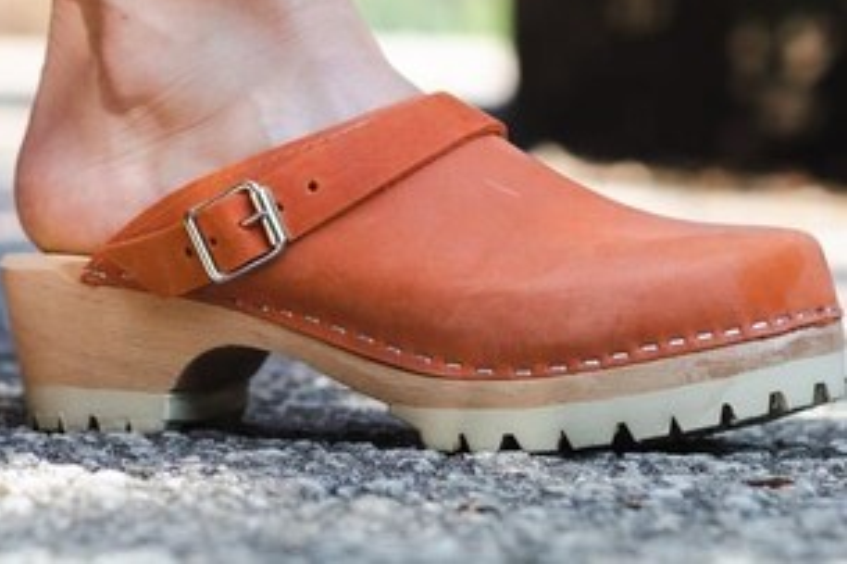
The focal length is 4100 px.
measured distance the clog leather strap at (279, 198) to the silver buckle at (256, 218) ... 0.01 m.
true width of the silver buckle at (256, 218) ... 0.03 m.
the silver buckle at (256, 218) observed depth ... 1.25 m.
